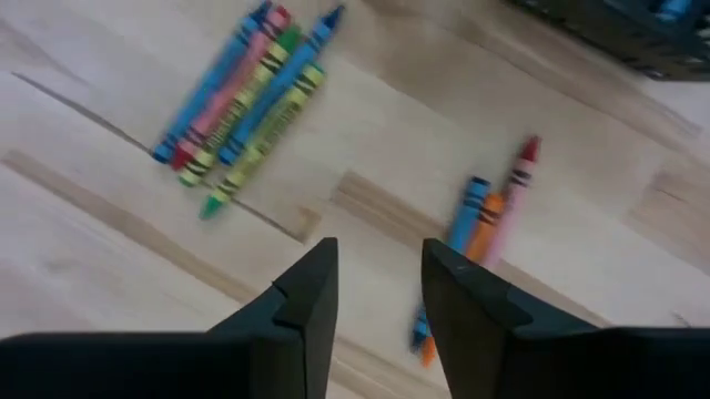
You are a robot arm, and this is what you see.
- fingertip-to-orange crayon at (494, 204) distance: 0.081 m.
- gripper line-up move for the black basket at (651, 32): Right 0.089 m; up 0.065 m.
- delta to the blue crayon at (227, 60) (gripper frame): Left 0.069 m; up 0.056 m; forward 0.082 m.
